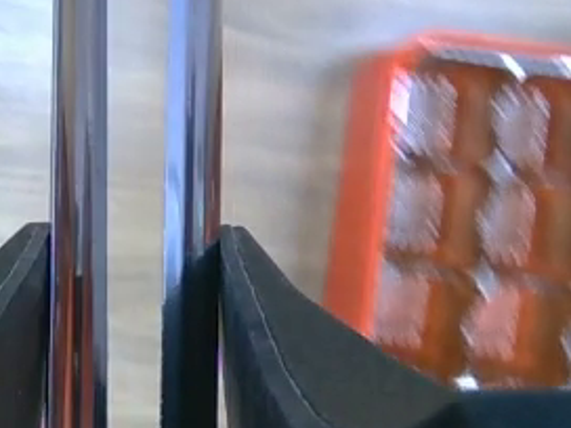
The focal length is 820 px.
depth from camera for point (22,246)
(in cm) Number only.
12.9

Is the camera more than 20 centimetres away from point (141,59)? (Y/N)
Y

what depth is point (179,212) at
(in cm) Number only.
13.3

Checking: how far is point (353,257) from point (22,246)? (in cm) Number only.
22.6

Could you check which is nearer to the camera, point (412,185) or point (240,336)?
point (240,336)

Next, the distance between point (179,212) and point (74,309). (in cm) Number only.
2.4

Between point (412,185) and point (141,59), how far is it? (in cm) Number only.
13.1

What depth does the camera see point (74,309) at? (in cm) Number only.
13.4

